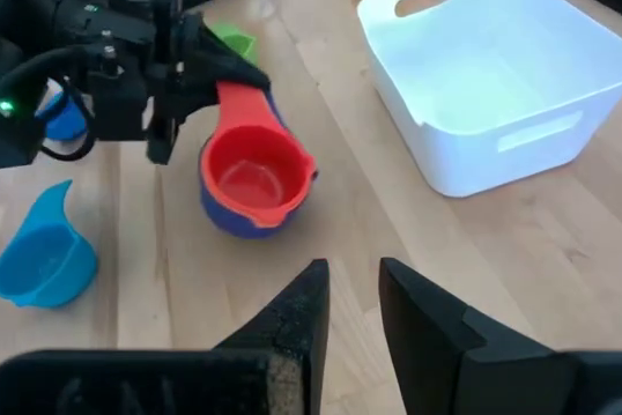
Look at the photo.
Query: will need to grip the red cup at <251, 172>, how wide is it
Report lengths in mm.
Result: 79 millimeters
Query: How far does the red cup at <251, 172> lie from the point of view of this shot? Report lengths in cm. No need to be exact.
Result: 29 centimeters
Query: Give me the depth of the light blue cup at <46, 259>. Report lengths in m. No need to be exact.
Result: 0.33 meters
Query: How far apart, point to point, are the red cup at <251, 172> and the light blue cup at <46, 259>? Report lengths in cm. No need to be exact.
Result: 21 centimeters
